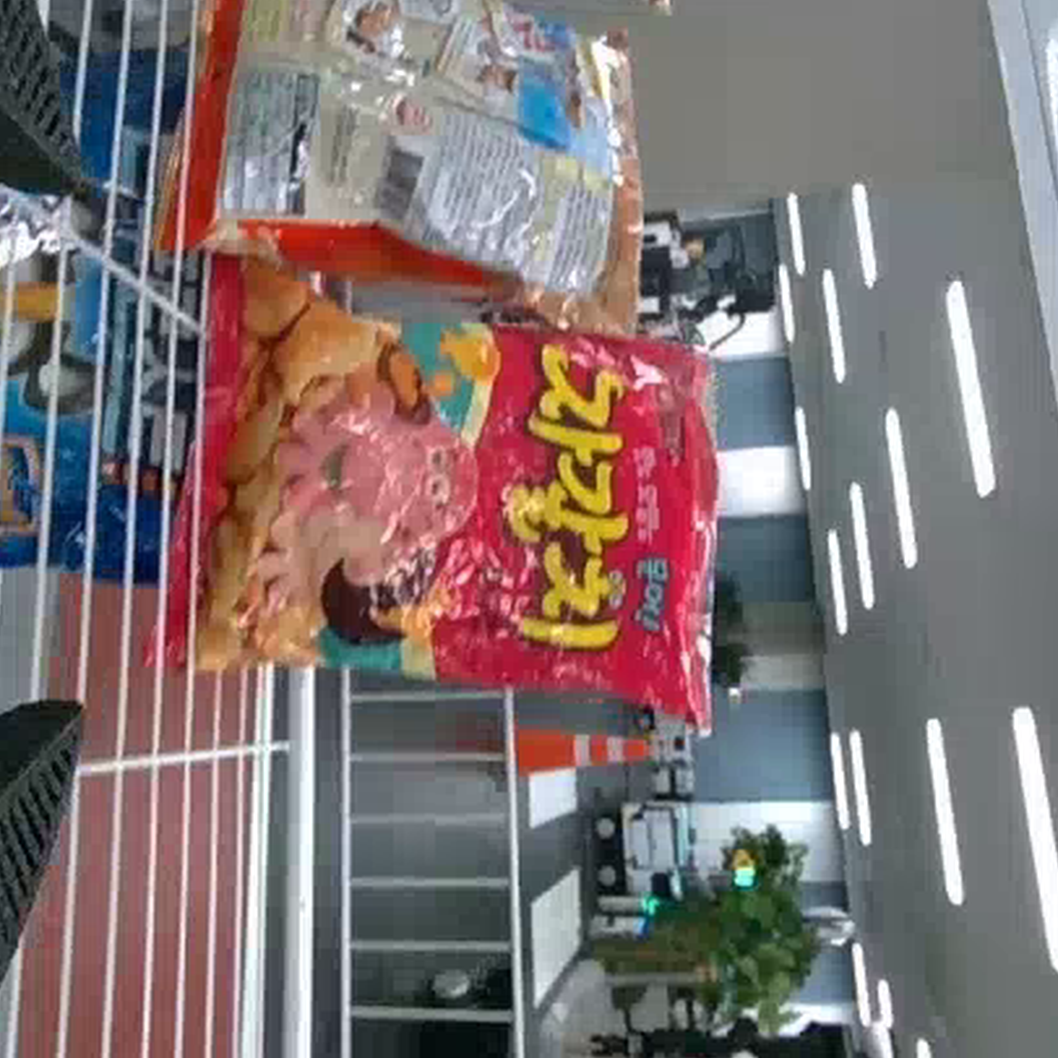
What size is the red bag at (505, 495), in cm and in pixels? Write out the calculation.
Physical size: about 21.9 cm
Edges: (199, 461), (711, 519)
Size in the image = sqrt((711 - 199)^2 + (519 - 461)^2) = 515 px
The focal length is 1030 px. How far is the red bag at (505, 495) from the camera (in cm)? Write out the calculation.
Depth = focal length * physical size / size in the image = 1030 * 21.9 / 515 = 43.8 cm
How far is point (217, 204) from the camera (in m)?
0.403
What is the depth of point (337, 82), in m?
0.413
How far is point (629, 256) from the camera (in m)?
0.468
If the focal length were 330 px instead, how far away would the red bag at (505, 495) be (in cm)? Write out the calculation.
Depth = focal length * physical size / size in the image = 330 * 21.9 / 515 = 14.0 cm
